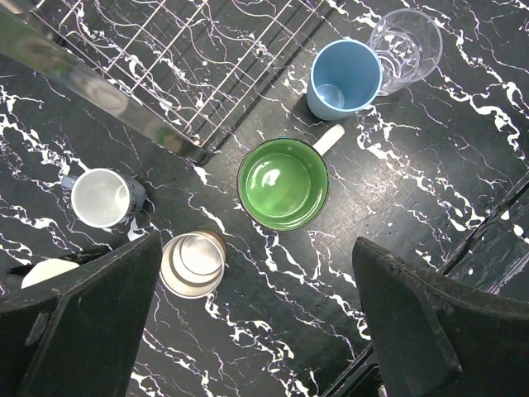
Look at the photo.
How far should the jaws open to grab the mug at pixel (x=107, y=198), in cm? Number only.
8.5
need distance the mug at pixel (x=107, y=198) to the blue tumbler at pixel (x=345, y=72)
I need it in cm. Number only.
32.7
